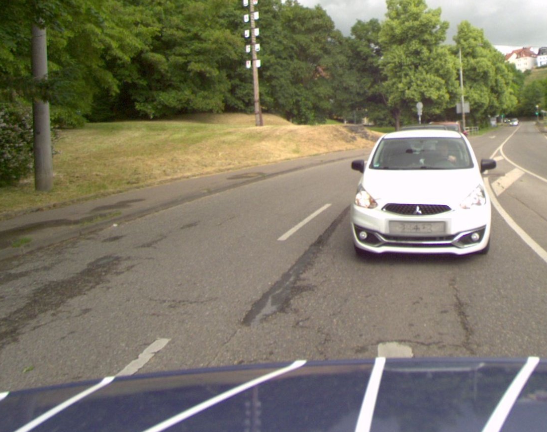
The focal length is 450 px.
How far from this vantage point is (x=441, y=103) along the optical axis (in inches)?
1576

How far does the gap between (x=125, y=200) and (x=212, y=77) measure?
105 feet

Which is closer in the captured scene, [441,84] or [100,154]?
[100,154]

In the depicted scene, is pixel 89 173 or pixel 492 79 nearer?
pixel 89 173

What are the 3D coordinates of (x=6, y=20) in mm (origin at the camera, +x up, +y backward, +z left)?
(3056, -7682, 3971)

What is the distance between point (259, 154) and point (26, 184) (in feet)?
31.1

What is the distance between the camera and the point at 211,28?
38898mm

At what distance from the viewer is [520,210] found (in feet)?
25.7

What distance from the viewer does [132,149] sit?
66.2 ft

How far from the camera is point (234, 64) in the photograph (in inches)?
1827

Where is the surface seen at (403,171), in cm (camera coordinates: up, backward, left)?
(65, -674, -202)

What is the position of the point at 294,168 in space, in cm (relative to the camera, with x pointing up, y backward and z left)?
(173, -1702, -87)

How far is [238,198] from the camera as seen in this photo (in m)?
11.6

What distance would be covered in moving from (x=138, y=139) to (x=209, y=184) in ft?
36.2

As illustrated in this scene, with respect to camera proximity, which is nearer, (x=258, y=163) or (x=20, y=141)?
(x=20, y=141)

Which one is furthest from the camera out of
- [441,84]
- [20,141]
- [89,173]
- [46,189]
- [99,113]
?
[99,113]

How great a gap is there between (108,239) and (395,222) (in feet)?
16.7

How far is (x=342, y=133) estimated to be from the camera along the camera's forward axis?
28.5 m

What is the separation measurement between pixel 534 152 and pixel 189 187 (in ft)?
55.5

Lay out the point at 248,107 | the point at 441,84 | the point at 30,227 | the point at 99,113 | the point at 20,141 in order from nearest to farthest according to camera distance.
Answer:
1. the point at 30,227
2. the point at 20,141
3. the point at 441,84
4. the point at 99,113
5. the point at 248,107

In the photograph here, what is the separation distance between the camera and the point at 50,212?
10.4 meters

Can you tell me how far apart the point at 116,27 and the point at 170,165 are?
45.6 feet

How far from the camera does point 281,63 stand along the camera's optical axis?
47766mm
